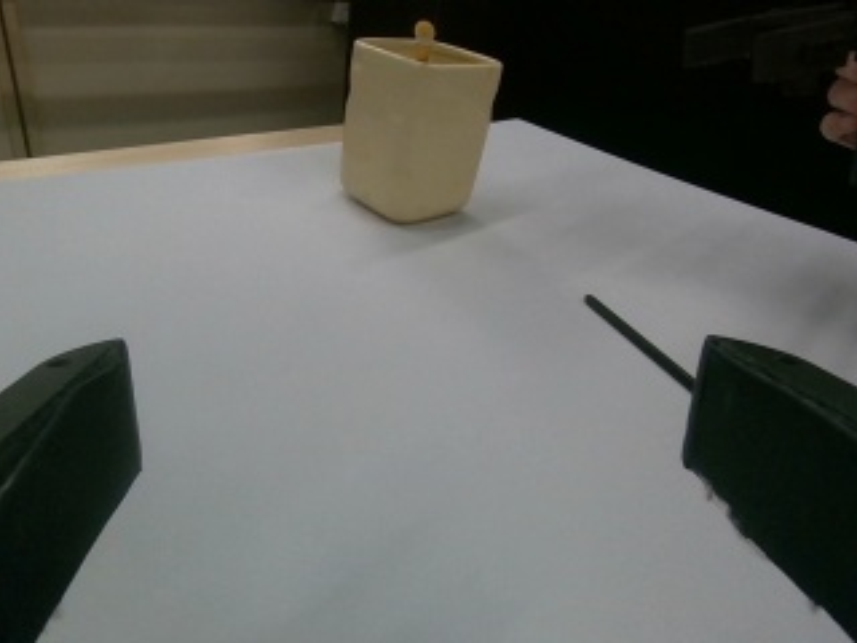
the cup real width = 100 millimeters
